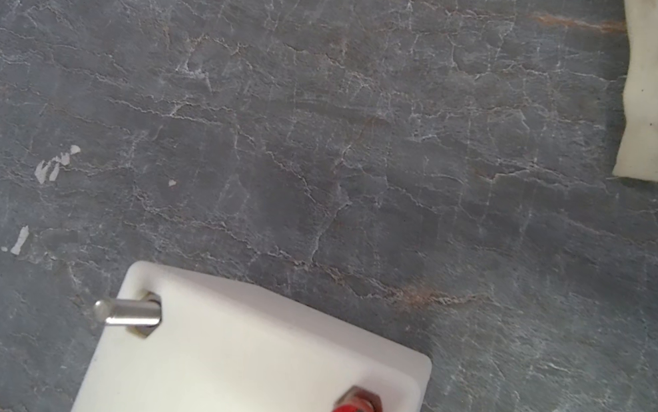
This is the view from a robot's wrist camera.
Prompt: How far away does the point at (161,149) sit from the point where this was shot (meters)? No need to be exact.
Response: 0.30 meters.

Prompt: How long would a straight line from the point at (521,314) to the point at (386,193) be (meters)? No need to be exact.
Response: 0.09 meters.

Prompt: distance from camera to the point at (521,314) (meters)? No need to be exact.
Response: 0.23 meters.

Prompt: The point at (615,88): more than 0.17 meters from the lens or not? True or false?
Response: True.

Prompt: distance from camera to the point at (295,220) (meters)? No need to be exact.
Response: 0.27 meters.

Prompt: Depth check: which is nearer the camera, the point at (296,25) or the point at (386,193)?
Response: The point at (386,193).

